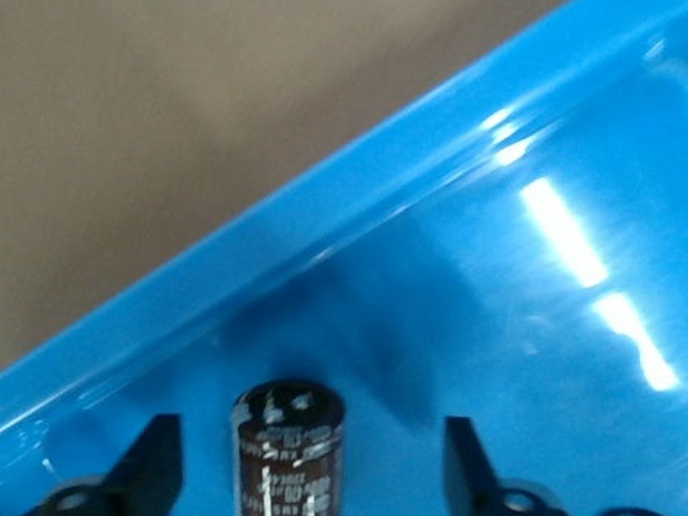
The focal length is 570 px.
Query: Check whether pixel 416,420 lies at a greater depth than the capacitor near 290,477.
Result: Yes
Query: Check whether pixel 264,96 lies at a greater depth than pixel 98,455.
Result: No
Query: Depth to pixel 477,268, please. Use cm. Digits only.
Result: 14.6
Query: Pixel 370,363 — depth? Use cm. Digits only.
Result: 15.5
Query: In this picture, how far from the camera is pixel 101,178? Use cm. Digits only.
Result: 14.8
